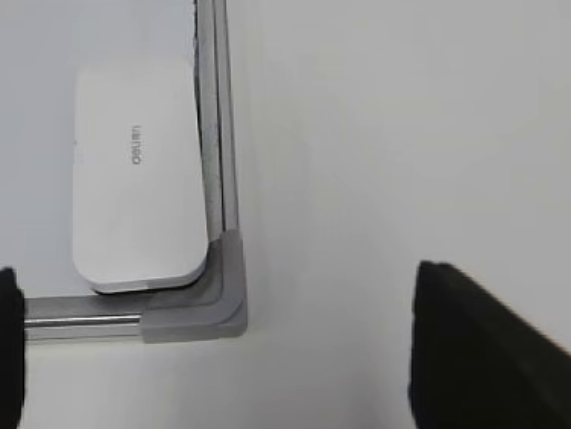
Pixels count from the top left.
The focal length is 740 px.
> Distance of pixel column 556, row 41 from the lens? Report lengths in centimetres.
44.5 centimetres
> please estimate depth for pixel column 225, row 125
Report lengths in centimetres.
39.5 centimetres
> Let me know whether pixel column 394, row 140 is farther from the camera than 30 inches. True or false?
false
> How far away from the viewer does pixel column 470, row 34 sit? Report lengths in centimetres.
44.5 centimetres
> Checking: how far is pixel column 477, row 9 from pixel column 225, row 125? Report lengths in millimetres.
177 millimetres
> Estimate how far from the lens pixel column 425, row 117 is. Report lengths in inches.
16.2 inches
